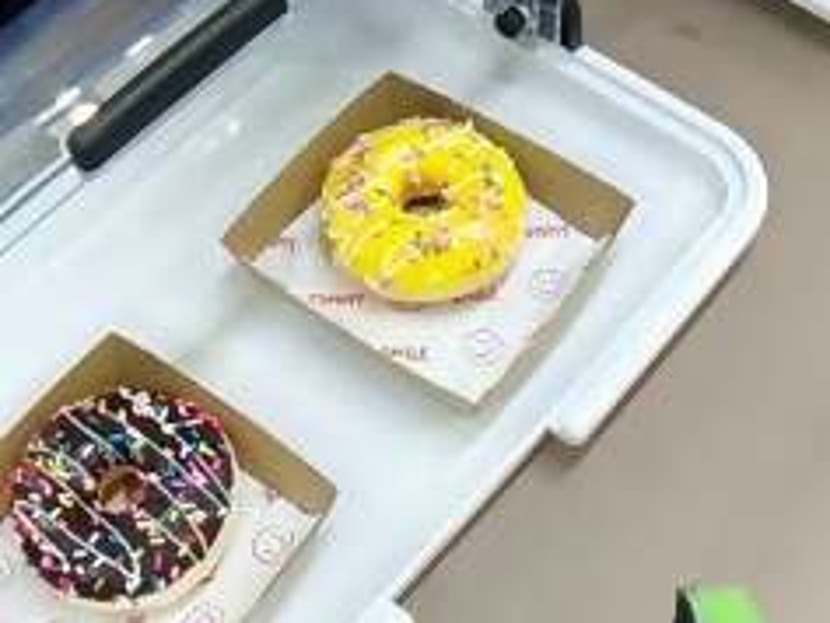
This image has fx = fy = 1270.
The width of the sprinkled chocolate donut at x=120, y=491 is 0.089 m.
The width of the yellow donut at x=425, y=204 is 0.092 m.
